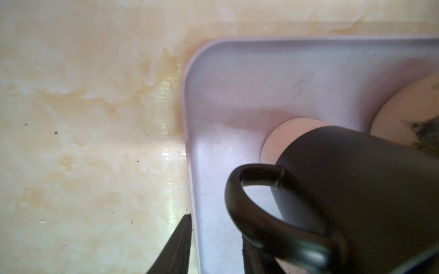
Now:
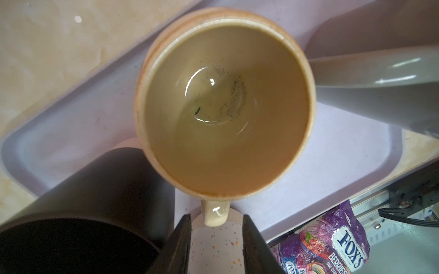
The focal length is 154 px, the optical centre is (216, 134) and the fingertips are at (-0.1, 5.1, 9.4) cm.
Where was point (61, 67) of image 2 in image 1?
[316, 6]
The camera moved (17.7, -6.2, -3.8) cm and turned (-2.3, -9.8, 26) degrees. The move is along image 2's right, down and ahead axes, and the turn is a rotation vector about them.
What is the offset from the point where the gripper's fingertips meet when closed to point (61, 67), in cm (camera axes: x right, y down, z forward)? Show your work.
In image 1: (316, 6)
Lens distortion: small
With the camera's turn undone = (316, 6) rotated by (2.3, 9.8, -26) degrees = (280, -61)
Parallax in x = 280 - 61 = 219 px
Pixels from centre = 280 - 216 = 64 px
Depth = (focal length * move right - pixels from centre * move ahead) / parallax = (154 * 17.7 - 64 * (-3.8)) / 219 = (2725.8 - (-243.2)) / 219 = 2969 / 219 = 13.6 cm
Right of the camera ≈ -13.7 cm
Down from the camera ≈ -5.6 cm
From the fingertips = (right, down, depth) - fingertips = (-13.7, -5.6, 13.6) - (-0.1, 5.1, 9.4) = (-13.6, -10.7, 4.2) cm
Would the fingertips close on that exact spot? no
